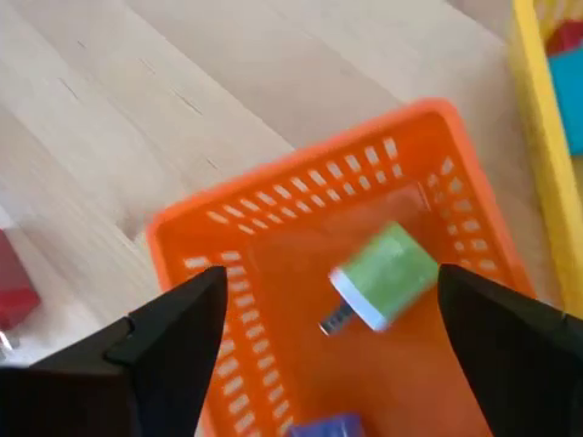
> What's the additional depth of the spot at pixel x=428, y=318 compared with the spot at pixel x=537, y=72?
Approximately 6.0 cm.
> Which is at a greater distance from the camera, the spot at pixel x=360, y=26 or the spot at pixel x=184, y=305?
The spot at pixel x=360, y=26 is further.
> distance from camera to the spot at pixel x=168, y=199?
It's roughly 21.0 cm from the lens.
